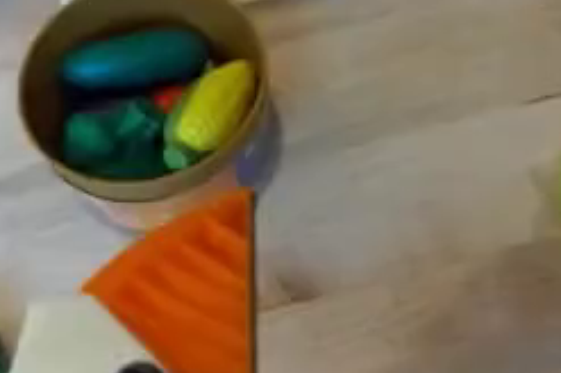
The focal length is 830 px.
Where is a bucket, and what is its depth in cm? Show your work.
Pixel: (135, 3)
Edges: (34, 144), (261, 50)
Size in pixels = sqrt((261 - 34)**2 + (144 - 50)**2) = 246 px
Physical size ~ 14.6 cm
Depth = focal length * physical size / size in pixels = 830 * 14.6 / 246 = 49.3 cm
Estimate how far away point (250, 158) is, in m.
0.50
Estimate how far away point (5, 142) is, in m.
0.59
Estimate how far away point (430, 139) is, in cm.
55.3
